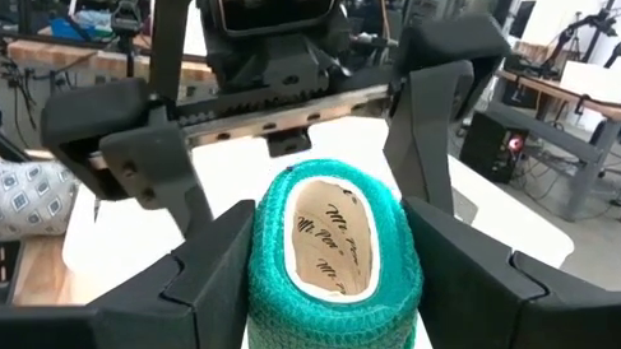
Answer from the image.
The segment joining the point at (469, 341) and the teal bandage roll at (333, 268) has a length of 4.8 centimetres.
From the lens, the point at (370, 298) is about 8.9 centimetres away.
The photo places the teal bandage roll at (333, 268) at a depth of 11.8 centimetres.
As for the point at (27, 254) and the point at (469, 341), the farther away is the point at (27, 254).
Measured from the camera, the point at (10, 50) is 137.7 centimetres away.
